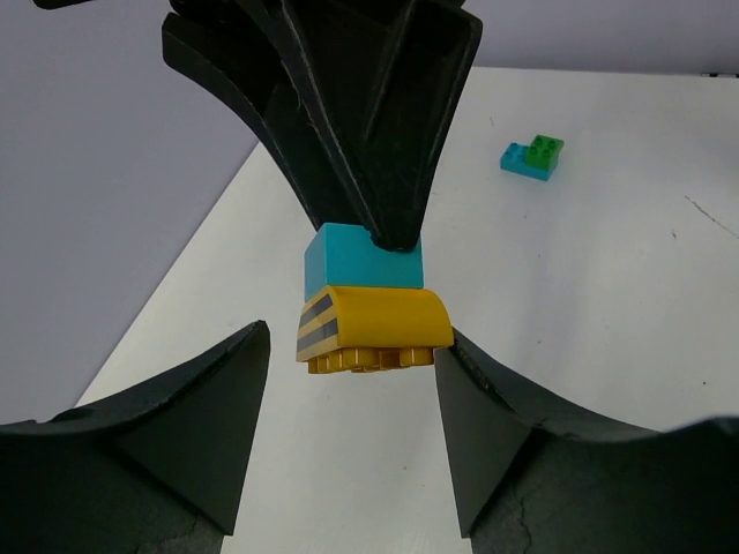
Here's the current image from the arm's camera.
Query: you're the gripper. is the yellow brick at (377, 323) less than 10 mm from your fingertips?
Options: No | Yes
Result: No
